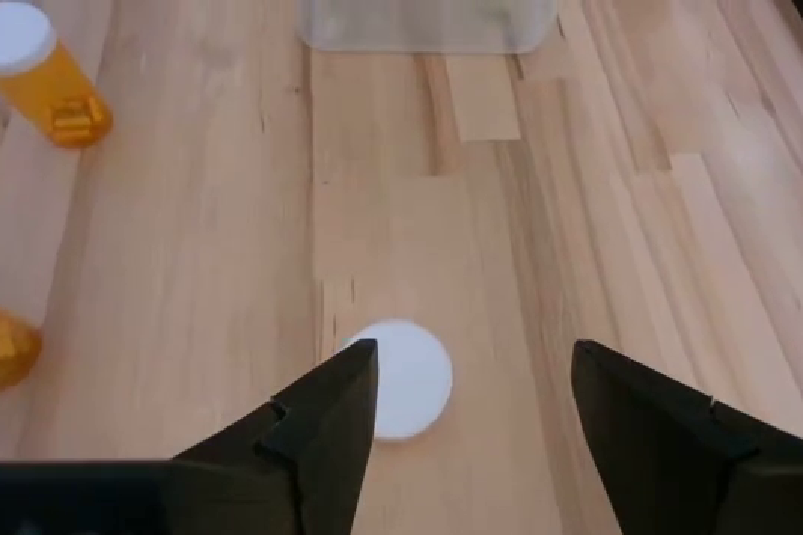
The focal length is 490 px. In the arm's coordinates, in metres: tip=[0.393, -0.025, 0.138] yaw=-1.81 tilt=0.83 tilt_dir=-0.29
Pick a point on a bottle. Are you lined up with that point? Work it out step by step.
Bottle: pixel (401, 377)
Where the gripper would land if lowered straight down: (439, 447)
Error right in the picture ≈ -0.019 m
Error up in the picture ≈ 0.016 m
Picture right, in the arm's axes = (cos(yaw), sin(yaw)) = (cos(-1.81), sin(-1.81)) = (-0.237, -0.972)
Picture up, in the arm's axes = (-sin(yaw), cos(yaw)) = (0.972, -0.237)
Move = error right × picture right + error up × picture up = -0.019 × (-0.237, -0.972) + 0.016 × (0.972, -0.237) = (0.020, 0.015) m
New position = tip + move = (0.393, -0.025) + (0.020, 0.015) = (0.413, -0.010) m
Distance to move = √(0.020² + 0.015²) = 0.025 m
Lined up (within 0.02 m)? 0.025 ≥ 0.02, so no
